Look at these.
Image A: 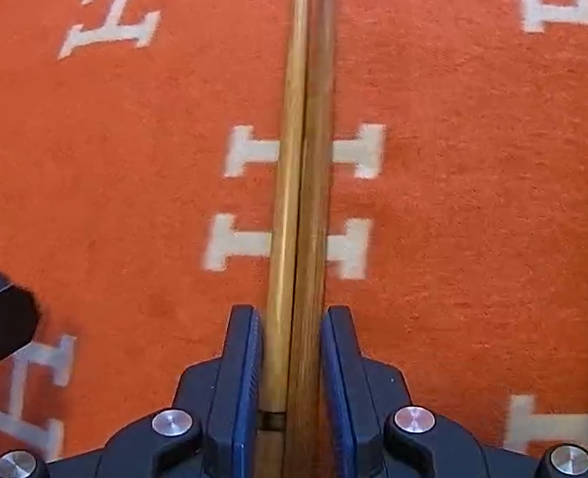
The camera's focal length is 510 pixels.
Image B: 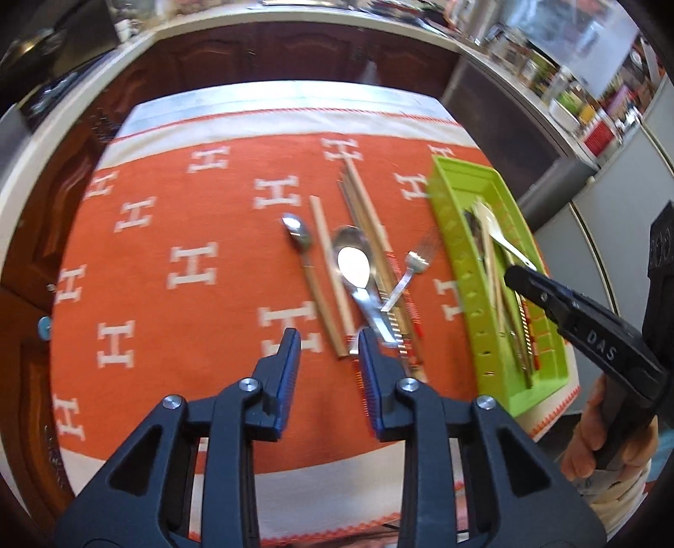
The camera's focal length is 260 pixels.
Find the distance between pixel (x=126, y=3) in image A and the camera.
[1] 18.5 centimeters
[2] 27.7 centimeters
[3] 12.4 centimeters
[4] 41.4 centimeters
1
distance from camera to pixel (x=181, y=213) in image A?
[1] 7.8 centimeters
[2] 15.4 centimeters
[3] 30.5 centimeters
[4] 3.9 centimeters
2
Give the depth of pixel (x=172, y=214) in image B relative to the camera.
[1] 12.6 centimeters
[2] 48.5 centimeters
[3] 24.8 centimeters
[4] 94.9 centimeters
3
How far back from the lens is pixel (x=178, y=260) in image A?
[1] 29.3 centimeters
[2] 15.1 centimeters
2
